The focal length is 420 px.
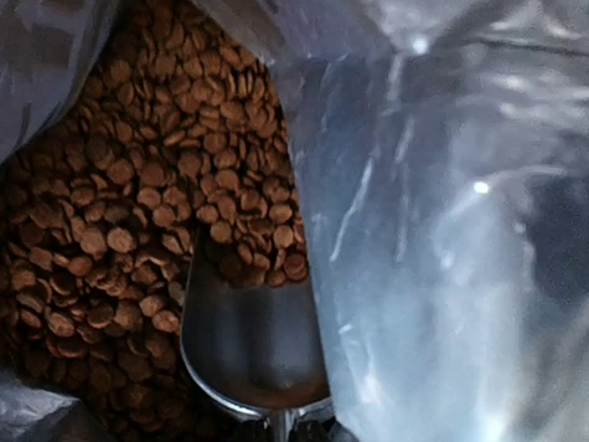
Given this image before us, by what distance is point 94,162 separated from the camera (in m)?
0.13

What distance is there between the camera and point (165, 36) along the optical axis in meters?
0.14

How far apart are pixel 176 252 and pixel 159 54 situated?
71 mm

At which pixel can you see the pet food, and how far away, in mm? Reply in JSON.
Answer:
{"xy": [120, 190], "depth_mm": 132}

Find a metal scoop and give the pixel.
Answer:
[251,333]

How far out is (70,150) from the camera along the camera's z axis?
0.13 m

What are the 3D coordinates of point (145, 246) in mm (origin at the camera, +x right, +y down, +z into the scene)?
(-48, 8, 131)

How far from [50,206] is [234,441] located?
0.10 m

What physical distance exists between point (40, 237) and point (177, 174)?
0.05 meters

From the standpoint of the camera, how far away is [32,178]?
122 millimetres

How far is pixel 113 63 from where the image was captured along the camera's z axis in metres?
0.13

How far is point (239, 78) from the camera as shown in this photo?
140 millimetres

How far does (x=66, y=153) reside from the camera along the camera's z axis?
126 mm

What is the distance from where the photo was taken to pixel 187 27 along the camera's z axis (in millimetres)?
137

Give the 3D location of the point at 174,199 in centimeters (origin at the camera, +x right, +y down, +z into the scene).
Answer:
(-3.9, -0.7, 13.4)

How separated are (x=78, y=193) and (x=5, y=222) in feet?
0.09
